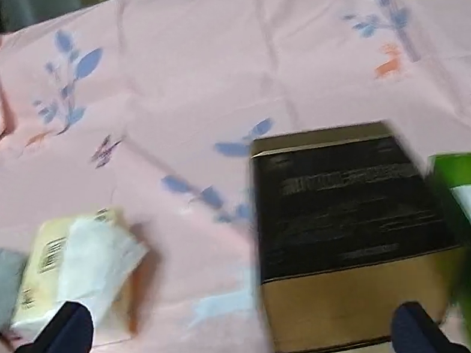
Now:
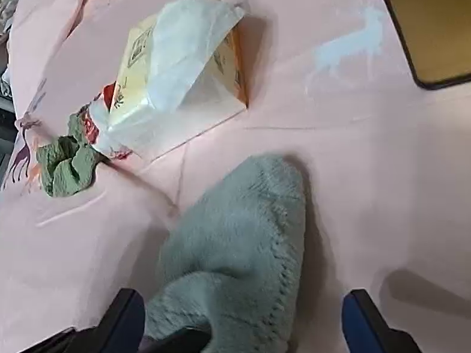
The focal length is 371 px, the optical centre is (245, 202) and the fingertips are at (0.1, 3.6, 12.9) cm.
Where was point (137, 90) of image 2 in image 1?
[46, 302]
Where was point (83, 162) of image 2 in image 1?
out of view
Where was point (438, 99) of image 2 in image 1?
out of view
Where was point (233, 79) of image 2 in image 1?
[125, 310]
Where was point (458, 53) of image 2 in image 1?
[312, 332]
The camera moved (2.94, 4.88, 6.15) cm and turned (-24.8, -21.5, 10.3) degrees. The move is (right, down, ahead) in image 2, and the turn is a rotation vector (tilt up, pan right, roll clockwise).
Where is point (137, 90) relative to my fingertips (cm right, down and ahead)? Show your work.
Same point in image 1: (46, 302)
Lens distortion: too large to triangulate
Estimated depth ≈ 23.3 cm
Right of the camera ≈ -7.2 cm
Down from the camera ≈ -7.5 cm
Offset = (right, down, depth) − fingertips = (-7.2, -7.5, 23.3) − (0.1, 3.6, 12.9) = (-7.3, -11.1, 10.4) cm
Between the fingers? no
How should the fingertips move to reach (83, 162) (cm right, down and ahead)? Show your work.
Same point in image 1: out of view, so can't triangulate
Estimated depth ≈ 31.1 cm
Right of the camera ≈ -14.7 cm
Down from the camera ≈ -3.6 cm
Offset = (right, down, depth) − fingertips = (-14.7, -3.6, 31.1) − (0.1, 3.6, 12.9) = (-14.8, -7.2, 18.2) cm
Between the fingers? no
